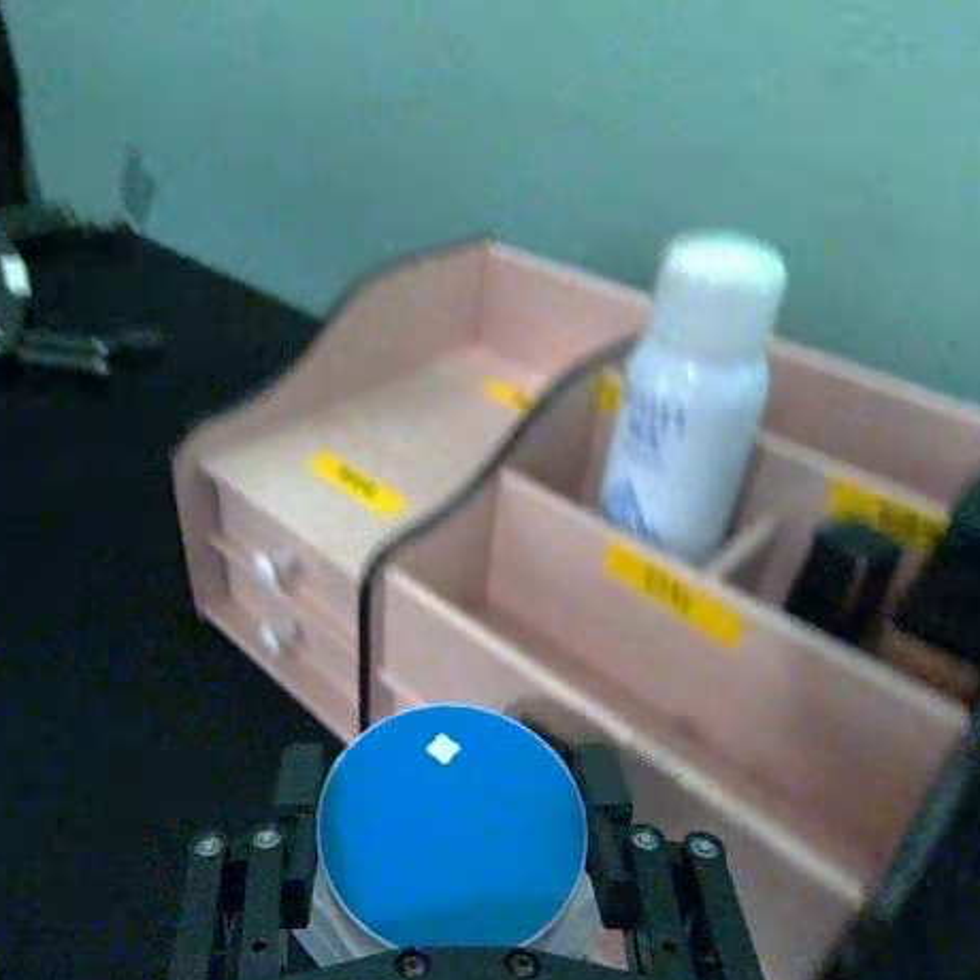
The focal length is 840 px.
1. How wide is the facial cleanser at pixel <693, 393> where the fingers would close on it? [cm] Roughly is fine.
4 cm, roughly.
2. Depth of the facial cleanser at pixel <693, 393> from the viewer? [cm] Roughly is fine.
It's about 25 cm away.
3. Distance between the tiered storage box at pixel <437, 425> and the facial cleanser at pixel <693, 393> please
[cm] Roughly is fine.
roughly 14 cm
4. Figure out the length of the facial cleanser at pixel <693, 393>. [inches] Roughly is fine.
It's 4 in long.
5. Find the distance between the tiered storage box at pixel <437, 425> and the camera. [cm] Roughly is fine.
That's 37 cm.
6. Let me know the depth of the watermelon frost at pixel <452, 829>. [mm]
It's roughly 146 mm from the lens.
